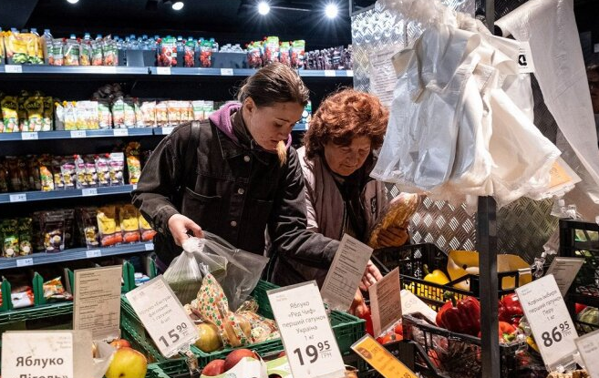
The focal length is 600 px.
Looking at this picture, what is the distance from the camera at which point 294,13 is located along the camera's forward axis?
21.2 ft

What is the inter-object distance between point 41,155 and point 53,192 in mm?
359

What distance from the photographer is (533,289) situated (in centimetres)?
129

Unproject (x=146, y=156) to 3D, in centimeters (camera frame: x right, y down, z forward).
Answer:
(-121, -26, 471)

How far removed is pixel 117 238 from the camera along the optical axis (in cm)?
446

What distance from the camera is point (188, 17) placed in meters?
5.80

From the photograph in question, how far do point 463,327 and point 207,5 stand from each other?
4889 millimetres

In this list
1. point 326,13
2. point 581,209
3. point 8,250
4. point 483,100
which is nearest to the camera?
point 483,100

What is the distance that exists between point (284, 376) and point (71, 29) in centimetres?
496

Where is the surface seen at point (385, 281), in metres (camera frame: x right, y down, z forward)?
(0.22, 0.23, 1.49)

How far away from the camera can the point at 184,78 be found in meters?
5.02

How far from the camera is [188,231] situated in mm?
2219

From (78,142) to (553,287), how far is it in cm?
420

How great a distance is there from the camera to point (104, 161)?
14.5ft

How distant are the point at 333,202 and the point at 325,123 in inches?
13.0

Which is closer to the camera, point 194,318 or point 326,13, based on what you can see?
point 194,318

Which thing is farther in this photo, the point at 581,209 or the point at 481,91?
the point at 581,209

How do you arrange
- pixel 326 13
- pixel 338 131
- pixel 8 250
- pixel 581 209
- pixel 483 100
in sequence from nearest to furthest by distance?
1. pixel 483 100
2. pixel 581 209
3. pixel 338 131
4. pixel 8 250
5. pixel 326 13

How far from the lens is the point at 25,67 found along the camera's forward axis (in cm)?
394

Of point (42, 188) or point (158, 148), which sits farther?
point (42, 188)

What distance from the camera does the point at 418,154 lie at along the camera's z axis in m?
1.40

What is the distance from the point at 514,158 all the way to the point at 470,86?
7.3 inches

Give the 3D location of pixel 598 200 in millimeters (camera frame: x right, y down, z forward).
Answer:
(788, 31, 1578)
